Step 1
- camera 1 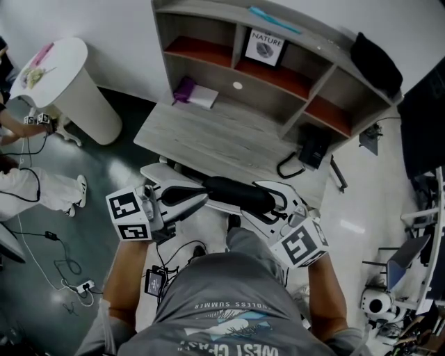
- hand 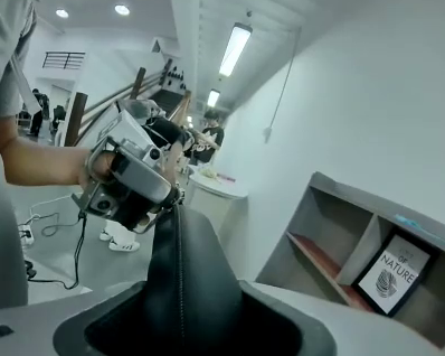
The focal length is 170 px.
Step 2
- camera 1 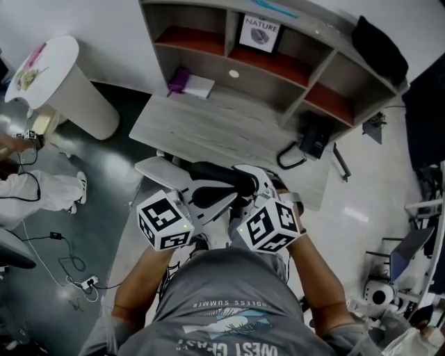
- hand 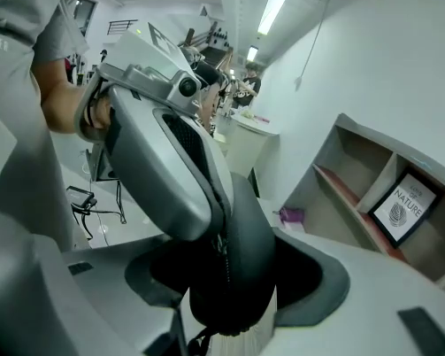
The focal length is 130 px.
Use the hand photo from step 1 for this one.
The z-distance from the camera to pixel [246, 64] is 2.7 m.
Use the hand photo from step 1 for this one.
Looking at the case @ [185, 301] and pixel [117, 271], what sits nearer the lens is the case @ [185, 301].
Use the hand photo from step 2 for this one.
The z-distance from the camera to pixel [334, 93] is 0.6 m.
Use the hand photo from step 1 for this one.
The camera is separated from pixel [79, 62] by 3.2 m.
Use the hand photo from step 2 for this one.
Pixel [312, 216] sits 0.6 m from the camera.
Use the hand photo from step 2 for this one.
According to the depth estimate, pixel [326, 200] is 0.5 m from the camera.
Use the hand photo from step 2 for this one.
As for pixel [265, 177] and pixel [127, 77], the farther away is pixel [265, 177].
